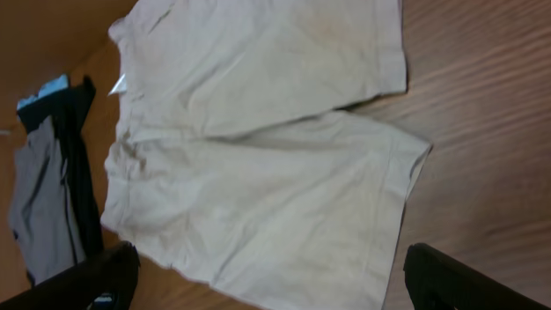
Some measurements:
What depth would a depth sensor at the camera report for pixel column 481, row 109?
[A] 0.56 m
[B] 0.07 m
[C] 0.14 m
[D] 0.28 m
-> D
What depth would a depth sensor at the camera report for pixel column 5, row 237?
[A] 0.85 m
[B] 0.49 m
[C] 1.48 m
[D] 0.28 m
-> A
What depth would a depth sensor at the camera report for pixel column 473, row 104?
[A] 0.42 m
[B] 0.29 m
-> B
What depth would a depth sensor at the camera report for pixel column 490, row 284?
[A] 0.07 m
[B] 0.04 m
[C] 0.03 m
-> A
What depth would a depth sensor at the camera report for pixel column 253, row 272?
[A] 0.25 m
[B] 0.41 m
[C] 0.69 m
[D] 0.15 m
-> B
